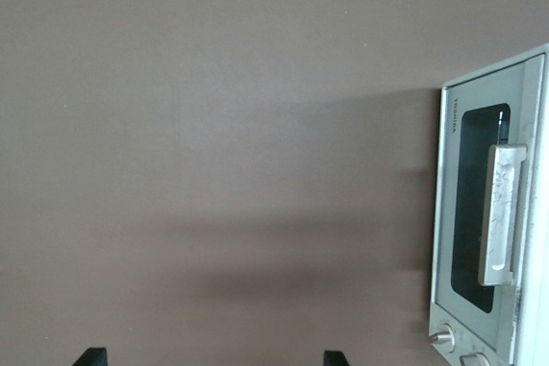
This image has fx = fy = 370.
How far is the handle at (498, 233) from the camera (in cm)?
34.9
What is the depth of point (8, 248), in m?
0.549
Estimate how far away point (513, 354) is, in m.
0.359
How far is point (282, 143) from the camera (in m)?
0.520
